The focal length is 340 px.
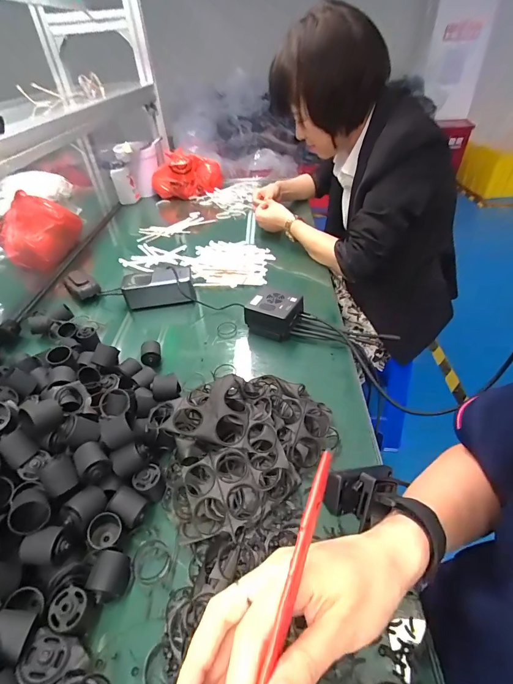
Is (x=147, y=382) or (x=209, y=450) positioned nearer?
(x=209, y=450)

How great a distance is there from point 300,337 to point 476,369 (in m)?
2.133

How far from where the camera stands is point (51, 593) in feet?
0.972

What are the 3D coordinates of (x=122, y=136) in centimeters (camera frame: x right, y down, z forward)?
(-42.9, -65.5, 109.6)

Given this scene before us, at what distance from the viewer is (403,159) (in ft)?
2.104

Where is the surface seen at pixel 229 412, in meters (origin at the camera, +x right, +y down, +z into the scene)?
(-0.031, 0.079, 0.387)

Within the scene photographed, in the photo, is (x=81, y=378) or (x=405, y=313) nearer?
(x=81, y=378)

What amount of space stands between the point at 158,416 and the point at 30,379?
0.164 m

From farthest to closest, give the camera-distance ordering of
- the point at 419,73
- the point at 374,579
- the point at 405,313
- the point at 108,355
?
the point at 419,73 → the point at 405,313 → the point at 108,355 → the point at 374,579

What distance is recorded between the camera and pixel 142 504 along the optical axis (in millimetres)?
351

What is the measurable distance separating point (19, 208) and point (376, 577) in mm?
973

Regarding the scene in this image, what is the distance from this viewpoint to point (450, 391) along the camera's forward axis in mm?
1392

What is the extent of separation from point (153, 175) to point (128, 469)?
3.393 ft

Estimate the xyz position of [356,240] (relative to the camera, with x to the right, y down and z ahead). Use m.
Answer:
(0.193, -0.195, 0.661)

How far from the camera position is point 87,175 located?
46.51 inches

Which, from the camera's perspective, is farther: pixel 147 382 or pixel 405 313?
pixel 405 313

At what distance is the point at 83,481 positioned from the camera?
0.339m

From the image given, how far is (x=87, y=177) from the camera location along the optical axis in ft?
3.885

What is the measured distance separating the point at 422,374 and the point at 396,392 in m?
0.152

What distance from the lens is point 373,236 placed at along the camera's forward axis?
65.1 cm

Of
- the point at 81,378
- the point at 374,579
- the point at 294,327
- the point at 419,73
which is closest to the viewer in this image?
the point at 374,579

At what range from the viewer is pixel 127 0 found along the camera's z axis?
36.13 inches

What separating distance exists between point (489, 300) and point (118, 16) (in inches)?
91.41
